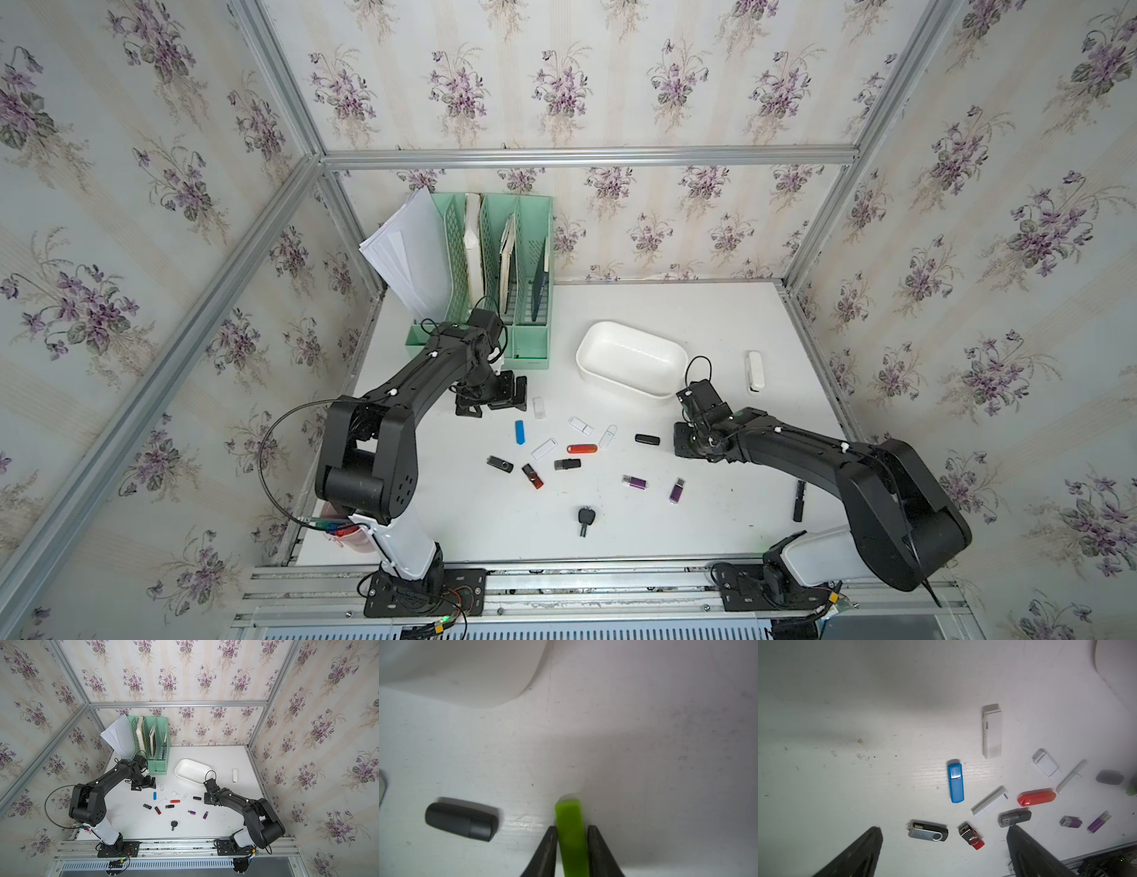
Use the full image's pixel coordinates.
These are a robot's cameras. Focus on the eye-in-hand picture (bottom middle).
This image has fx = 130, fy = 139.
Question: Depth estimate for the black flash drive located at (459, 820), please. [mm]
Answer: The distance from the camera to the black flash drive located at (459, 820) is 93 mm.

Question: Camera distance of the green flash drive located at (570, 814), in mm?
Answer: The estimated depth of the green flash drive located at (570, 814) from the camera is 86 mm.

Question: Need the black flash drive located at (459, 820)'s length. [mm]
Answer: At full length, the black flash drive located at (459, 820) measures close to 52 mm.

